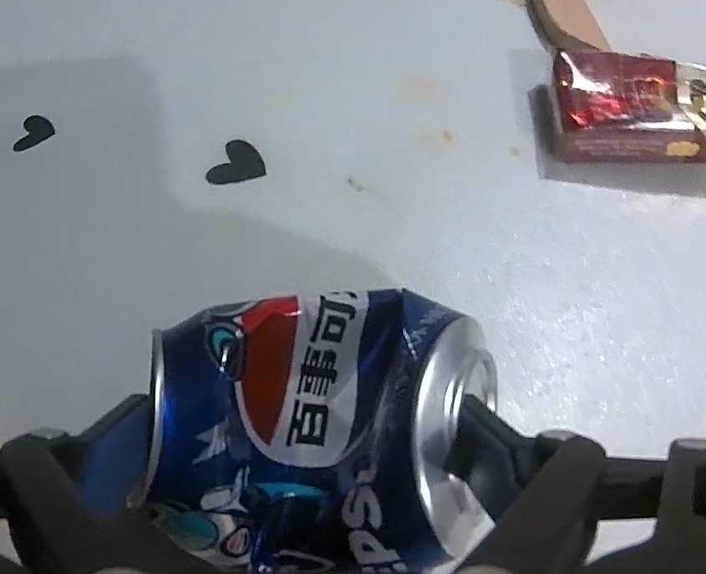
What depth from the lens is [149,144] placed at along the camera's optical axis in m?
0.278

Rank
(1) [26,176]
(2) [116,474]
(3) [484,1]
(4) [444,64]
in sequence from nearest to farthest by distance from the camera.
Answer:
1. (2) [116,474]
2. (1) [26,176]
3. (4) [444,64]
4. (3) [484,1]

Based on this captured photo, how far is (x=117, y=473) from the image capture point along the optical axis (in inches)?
4.21

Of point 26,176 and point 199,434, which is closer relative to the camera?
point 199,434

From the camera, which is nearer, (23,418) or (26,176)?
(23,418)

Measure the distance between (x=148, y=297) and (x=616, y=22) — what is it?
29.8 cm

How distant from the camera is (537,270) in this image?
0.787 ft

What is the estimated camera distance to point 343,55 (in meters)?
0.304

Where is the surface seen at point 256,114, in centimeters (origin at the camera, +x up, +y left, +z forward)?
(8.2, 4.6, 28.5)

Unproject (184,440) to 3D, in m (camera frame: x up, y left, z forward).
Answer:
(-0.031, 0.034, 0.120)

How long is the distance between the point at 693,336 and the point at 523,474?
0.169 meters

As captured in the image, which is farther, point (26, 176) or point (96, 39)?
point (96, 39)

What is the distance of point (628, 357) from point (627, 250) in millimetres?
49

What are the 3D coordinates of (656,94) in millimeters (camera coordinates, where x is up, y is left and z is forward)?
(87, -142, 255)

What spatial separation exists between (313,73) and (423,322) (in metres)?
0.210

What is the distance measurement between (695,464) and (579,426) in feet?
0.437

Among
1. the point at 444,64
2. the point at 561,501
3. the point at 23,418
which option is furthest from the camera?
the point at 444,64

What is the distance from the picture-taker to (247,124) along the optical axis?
282mm

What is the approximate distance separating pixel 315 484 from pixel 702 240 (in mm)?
215

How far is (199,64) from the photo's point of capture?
0.304 metres

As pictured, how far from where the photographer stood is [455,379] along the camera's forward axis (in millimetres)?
122

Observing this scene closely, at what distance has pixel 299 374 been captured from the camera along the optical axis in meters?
0.123

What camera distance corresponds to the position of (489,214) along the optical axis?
253mm
